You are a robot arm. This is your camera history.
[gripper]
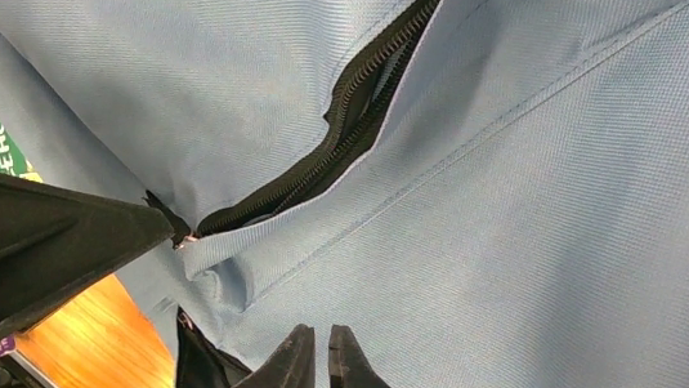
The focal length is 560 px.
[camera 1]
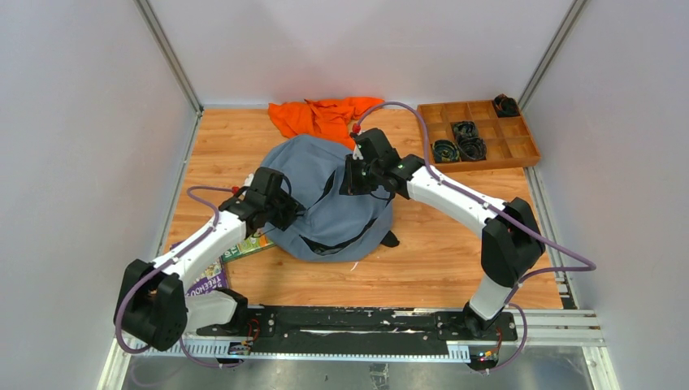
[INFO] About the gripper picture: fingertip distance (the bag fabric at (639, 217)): 114 mm
